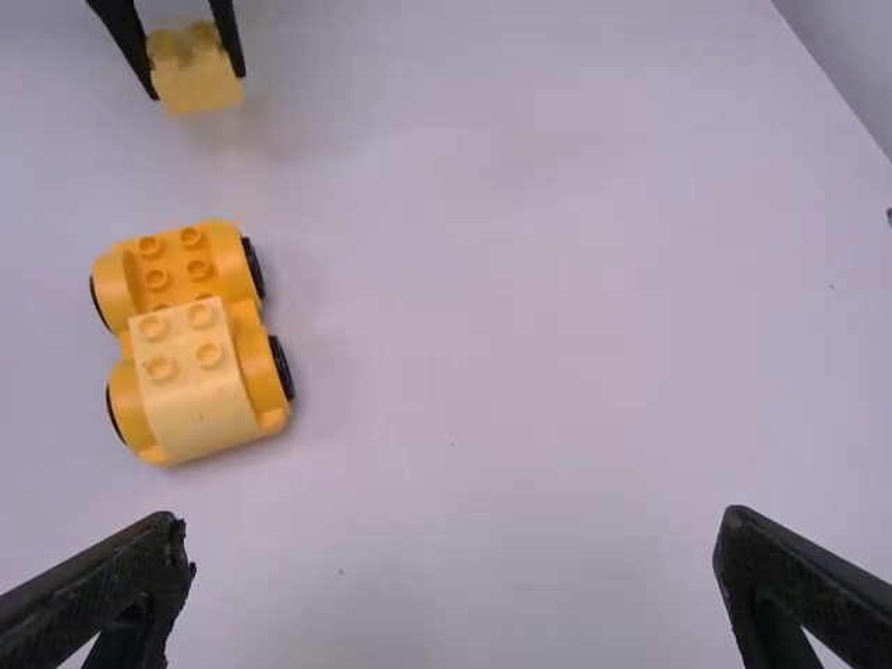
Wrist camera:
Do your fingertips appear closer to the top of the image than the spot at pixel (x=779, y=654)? yes
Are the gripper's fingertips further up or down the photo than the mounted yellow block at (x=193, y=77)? down
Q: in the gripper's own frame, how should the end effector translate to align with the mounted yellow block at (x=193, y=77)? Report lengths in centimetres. left 10.7 / up 7.3
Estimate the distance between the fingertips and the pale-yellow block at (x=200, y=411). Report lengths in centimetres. 12.2
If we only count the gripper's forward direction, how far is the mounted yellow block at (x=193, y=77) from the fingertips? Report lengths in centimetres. 17.9
